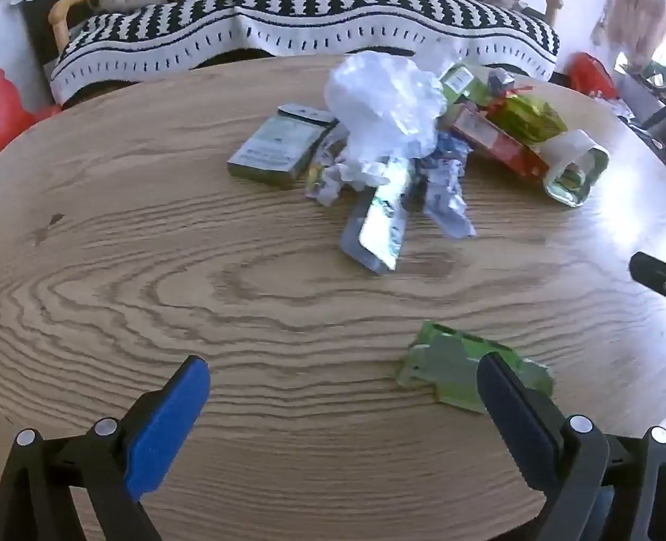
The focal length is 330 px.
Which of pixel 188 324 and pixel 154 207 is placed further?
pixel 154 207

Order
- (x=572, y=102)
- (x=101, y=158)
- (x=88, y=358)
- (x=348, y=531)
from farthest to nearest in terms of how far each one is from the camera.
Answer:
(x=572, y=102) → (x=101, y=158) → (x=88, y=358) → (x=348, y=531)

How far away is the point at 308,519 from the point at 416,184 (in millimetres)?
222

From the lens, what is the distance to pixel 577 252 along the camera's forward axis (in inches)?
8.56

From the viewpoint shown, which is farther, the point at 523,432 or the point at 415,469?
the point at 415,469

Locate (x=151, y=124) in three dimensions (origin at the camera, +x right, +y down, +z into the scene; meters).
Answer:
(-0.204, -0.162, 0.302)

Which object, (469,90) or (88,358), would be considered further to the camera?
(469,90)

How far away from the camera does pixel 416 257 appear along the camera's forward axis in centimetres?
20.9

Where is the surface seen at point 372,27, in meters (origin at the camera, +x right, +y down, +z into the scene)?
(0.102, -0.653, 0.708)

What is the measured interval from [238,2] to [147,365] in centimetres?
89.8

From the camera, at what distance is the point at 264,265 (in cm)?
20.3

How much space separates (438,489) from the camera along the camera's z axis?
132 millimetres

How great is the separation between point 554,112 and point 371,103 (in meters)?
0.209

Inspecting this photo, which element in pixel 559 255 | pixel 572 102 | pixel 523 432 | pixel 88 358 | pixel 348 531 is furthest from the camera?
pixel 572 102

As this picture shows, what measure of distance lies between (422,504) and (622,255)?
0.276m

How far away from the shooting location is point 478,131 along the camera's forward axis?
0.226 meters

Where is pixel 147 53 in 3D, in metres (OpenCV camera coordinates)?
(-0.506, -0.581, 0.642)

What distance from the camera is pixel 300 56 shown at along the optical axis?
0.401 m

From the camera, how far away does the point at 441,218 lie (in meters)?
0.192

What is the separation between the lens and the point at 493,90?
0.933ft

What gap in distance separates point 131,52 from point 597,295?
1063 millimetres

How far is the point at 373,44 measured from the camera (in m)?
0.747

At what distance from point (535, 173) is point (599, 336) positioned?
140 mm
